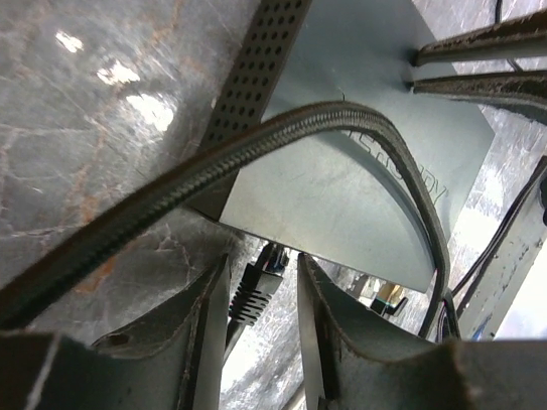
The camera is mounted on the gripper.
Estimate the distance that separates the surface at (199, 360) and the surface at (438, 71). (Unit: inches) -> 5.9
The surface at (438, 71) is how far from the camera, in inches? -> 6.6
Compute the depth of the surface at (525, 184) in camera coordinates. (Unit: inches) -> 14.4
